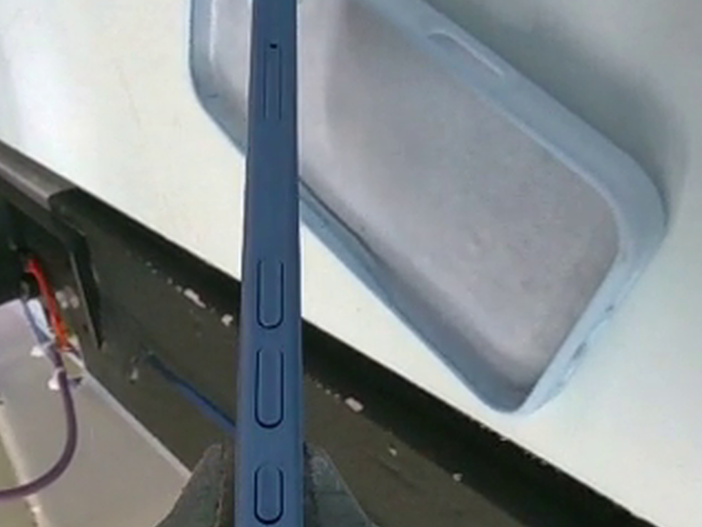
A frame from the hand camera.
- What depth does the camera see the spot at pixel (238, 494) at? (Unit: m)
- 0.099 meters
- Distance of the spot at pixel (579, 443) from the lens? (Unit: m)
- 0.212 meters
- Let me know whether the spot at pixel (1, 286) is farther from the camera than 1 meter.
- No
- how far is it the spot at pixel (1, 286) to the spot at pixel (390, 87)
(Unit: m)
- 0.351 meters
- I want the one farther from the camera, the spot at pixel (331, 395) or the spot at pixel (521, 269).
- The spot at pixel (331, 395)
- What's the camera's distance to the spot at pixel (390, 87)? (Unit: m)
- 0.218 meters
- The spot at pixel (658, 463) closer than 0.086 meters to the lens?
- No
